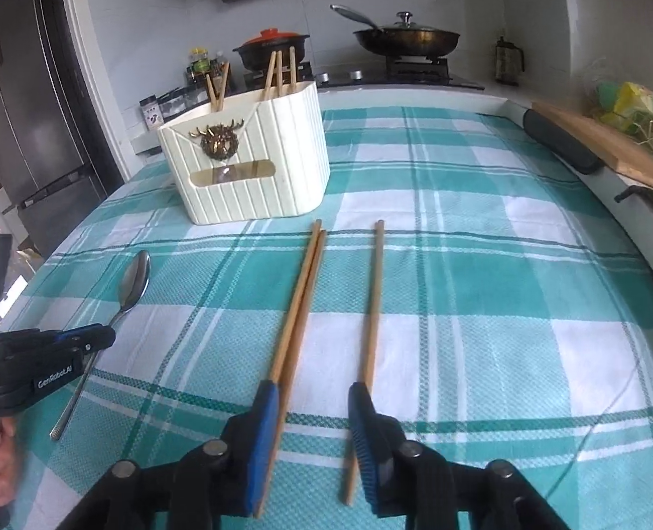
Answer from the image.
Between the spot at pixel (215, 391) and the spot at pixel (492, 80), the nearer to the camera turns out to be the spot at pixel (215, 391).
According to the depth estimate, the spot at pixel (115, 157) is 0.735 meters from the camera.
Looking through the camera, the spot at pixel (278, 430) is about 0.148 meters away.
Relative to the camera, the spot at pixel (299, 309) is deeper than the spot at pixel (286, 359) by 0.031 meters.
